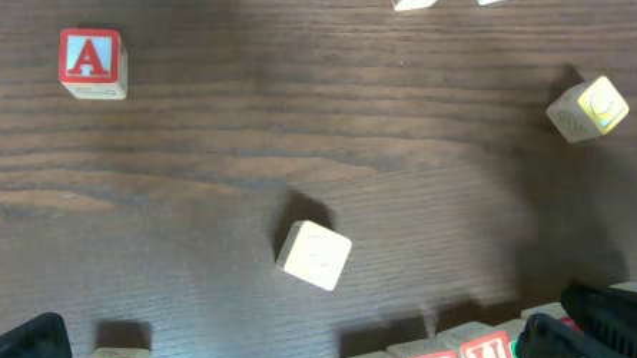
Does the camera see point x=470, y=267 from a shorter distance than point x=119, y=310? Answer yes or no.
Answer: No.
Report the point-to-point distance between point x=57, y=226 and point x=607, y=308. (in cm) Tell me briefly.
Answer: Measured point to point, point x=57, y=226 and point x=607, y=308 are 30.9 cm apart.
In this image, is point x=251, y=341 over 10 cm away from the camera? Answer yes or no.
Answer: Yes.
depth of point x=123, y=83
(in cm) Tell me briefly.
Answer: Point x=123, y=83 has a depth from the camera of 26.1 cm.
